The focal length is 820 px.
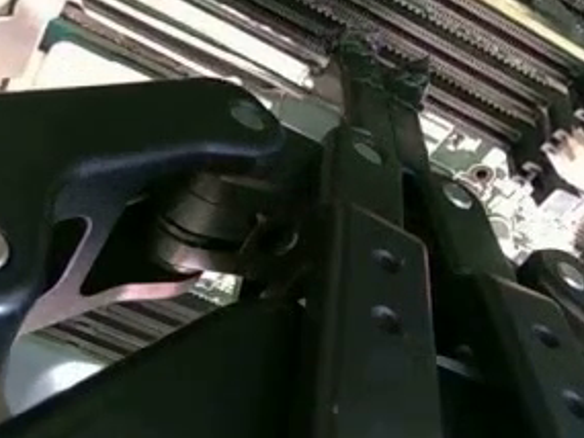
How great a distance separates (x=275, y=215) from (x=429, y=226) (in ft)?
0.071

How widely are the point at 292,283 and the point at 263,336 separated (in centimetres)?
1.4

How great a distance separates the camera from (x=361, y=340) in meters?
0.078

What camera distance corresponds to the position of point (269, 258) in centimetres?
10.8

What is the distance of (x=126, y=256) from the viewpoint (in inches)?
4.23

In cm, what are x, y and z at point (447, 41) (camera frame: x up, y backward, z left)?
(3.5, -16.0, -3.1)

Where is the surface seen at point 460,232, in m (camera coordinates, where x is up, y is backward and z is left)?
(-0.002, -0.115, -0.024)

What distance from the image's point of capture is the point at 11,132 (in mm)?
87

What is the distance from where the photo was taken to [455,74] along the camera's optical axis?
6.52 inches

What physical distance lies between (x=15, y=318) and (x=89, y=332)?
6.56 inches

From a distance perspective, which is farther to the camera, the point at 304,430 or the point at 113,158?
the point at 113,158

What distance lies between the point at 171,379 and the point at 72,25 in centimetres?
11.2

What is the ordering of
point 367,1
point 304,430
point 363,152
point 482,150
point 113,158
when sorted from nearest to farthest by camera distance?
point 304,430 < point 113,158 < point 363,152 < point 367,1 < point 482,150

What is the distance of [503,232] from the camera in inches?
7.75

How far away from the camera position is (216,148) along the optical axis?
0.104 m

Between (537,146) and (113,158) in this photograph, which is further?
(537,146)

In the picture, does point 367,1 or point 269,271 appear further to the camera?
point 367,1

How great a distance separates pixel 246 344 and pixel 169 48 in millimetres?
99

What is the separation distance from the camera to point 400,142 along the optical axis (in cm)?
13.5

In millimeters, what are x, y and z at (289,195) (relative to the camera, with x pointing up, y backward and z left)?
(3, -113, 0)

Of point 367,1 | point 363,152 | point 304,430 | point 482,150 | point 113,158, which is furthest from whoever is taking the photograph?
point 482,150

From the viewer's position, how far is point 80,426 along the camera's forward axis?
66mm

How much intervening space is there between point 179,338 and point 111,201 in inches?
0.94
